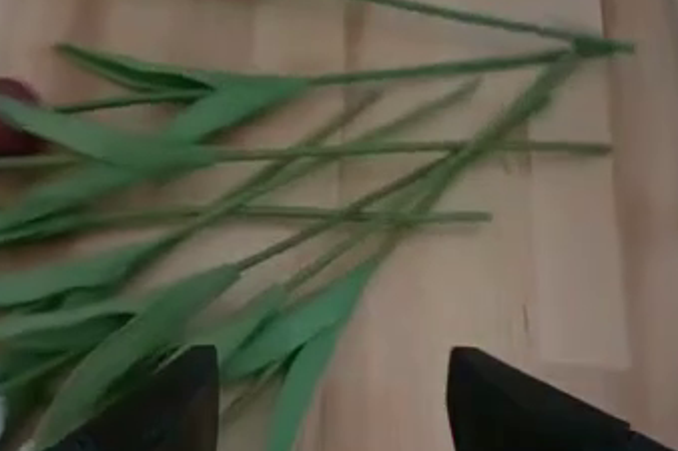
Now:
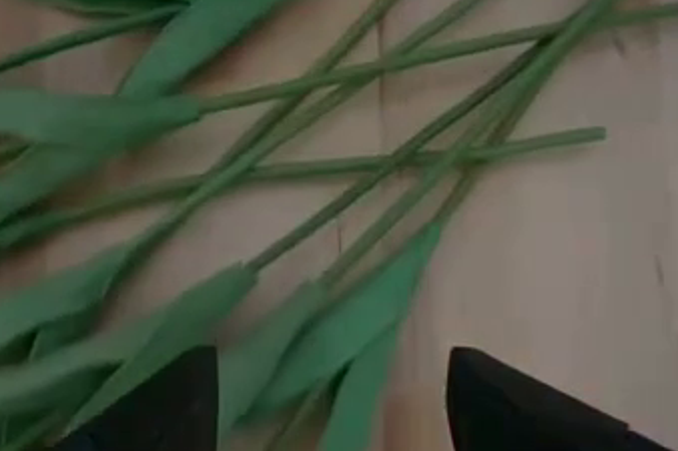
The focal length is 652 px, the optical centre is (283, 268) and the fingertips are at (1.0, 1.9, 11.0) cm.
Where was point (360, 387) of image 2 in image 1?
[306, 368]
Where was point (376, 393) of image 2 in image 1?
[317, 372]
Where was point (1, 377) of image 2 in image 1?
[34, 318]
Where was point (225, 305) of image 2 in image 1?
[214, 291]
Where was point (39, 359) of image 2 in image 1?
[67, 310]
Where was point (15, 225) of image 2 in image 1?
[59, 218]
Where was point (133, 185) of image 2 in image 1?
[150, 206]
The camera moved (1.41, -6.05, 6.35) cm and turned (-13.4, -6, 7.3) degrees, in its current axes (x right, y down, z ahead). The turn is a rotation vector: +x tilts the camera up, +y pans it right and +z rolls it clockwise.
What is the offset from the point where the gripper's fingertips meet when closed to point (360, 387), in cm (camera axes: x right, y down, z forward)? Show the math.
In image 1: (306, 368)
Lens distortion: small
Corrected for the turn = (306, 368) rotated by (13.4, 6, -7.3) degrees = (377, 207)
Disparity in y = 207 − 387 = -180 px
Pixels from centre = 207 − 268 = -61 px
Depth = (focal length × move down − pixels from centre × move ahead) ÷ disparity = (652 × (-6.05) − (-61) × 6.35) ÷ (-180) = (-3944.6 − (-387.35)) ÷ (-180) = -3557.25 ÷ (-180) = 19.8 cm
Right of the camera = (x − centre x) × depth ÷ focal length = (360 − 283) × 19.8 ÷ 652 = 2.3 cm
Down from the camera = (y − centre y) × depth ÷ focal length = (387 − 268) × 19.8 ÷ 652 = 3.6 cm
Offset = (right, down, depth) − fingertips = (2.3, 3.6, 19.8) − (1.0, 1.9, 11.0) = (1.3, 1.7, 8.8) cm
Between the fingers? no
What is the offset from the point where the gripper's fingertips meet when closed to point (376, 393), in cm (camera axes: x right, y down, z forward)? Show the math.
In image 1: (317, 372)
Lens distortion: small
Corrected for the turn = (317, 372) rotated by (13.4, 6, -7.3) degrees = (389, 210)
Disparity in y = 210 − 393 = -183 px
Pixels from centre = 210 − 268 = -58 px
Depth = (focal length × move down − pixels from centre × move ahead) ÷ disparity = (652 × (-6.05) − (-58) × 6.35) ÷ (-183) = (-3944.6 − (-368.3)) ÷ (-183) = -3576.3 ÷ (-183) = 19.5 cm
Right of the camera = (x − centre x) × depth ÷ focal length = (376 − 283) × 19.5 ÷ 652 = 2.8 cm
Down from the camera = (y − centre y) × depth ÷ focal length = (393 − 268) × 19.5 ÷ 652 = 3.7 cm
Offset = (right, down, depth) − fingertips = (2.8, 3.7, 19.5) − (1.0, 1.9, 11.0) = (1.8, 1.8, 8.5) cm
Between the fingers? no
